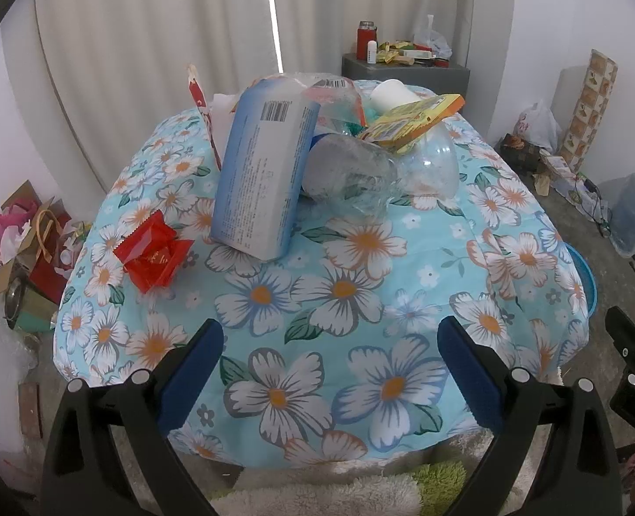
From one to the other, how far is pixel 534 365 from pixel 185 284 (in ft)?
1.007

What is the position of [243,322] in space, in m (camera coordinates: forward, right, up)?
(0.198, -0.057, -0.049)

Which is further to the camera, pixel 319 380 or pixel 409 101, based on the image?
pixel 409 101

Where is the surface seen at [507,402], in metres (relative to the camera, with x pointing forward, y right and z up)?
(0.055, 0.054, -0.043)

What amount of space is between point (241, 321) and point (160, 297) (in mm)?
90

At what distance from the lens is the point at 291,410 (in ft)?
0.514

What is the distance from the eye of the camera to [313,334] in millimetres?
186

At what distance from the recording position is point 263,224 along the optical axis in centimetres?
20.7

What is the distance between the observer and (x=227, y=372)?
175 mm

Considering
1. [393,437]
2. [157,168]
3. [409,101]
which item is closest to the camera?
[393,437]

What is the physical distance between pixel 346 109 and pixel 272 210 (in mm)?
150

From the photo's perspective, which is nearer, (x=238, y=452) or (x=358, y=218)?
(x=238, y=452)

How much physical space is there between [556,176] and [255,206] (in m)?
1.441

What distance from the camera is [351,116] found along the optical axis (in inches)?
10.17

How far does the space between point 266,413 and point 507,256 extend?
0.789 feet

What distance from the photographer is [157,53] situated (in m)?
0.738

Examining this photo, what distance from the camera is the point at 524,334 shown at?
16.8cm

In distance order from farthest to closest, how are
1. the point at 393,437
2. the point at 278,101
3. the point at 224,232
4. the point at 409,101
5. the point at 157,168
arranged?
the point at 157,168 > the point at 409,101 > the point at 224,232 > the point at 278,101 > the point at 393,437

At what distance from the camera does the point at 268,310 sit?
0.663 ft

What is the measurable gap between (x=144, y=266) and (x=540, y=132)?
170.8cm

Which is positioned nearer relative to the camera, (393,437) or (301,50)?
(393,437)

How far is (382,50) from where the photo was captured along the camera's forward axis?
89.7 cm

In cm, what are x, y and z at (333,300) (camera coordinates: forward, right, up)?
(20.0, 1.2, -3.2)
